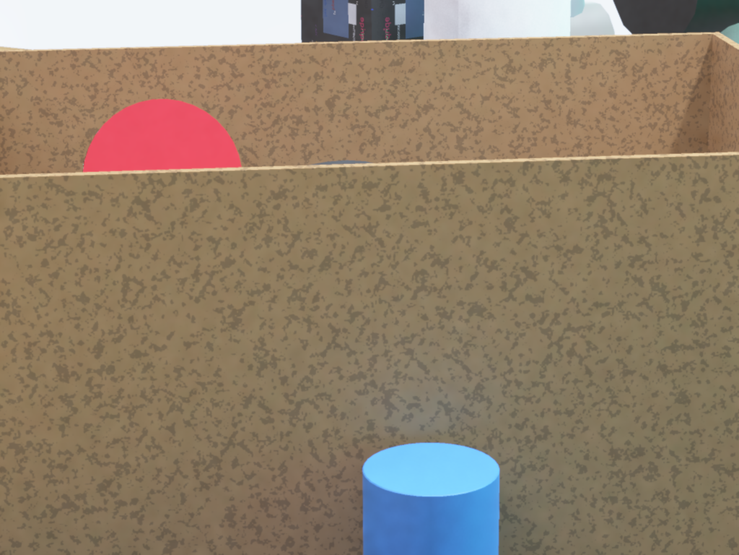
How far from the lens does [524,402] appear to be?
2.383 ft

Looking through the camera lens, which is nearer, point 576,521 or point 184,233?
point 184,233

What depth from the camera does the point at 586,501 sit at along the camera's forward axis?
2.431 feet

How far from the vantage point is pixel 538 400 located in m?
0.727

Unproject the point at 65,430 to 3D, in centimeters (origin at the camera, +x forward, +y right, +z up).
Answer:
(71.1, -11.3, -5.7)

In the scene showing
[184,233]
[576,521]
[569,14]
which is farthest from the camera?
[569,14]

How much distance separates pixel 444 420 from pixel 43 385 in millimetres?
151

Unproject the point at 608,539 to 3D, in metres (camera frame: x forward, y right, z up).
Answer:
(0.747, 0.093, -0.102)

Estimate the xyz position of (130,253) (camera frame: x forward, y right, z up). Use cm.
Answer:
(69.4, -8.7, 0.9)

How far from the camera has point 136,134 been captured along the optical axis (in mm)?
730

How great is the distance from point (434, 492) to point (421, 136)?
315 mm

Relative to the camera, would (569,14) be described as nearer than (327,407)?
No

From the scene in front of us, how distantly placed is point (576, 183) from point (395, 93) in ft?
0.850

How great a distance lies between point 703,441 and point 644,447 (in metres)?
0.023

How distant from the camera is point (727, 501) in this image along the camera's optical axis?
747 millimetres

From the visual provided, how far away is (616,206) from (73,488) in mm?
229

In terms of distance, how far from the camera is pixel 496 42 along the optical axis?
946 millimetres

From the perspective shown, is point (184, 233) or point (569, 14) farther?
point (569, 14)

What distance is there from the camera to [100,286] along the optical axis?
696 mm

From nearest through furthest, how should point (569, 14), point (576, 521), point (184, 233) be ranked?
1. point (184, 233)
2. point (576, 521)
3. point (569, 14)

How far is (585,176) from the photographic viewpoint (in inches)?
27.67

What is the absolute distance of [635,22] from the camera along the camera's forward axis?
1198mm

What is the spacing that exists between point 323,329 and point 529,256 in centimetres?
8.1
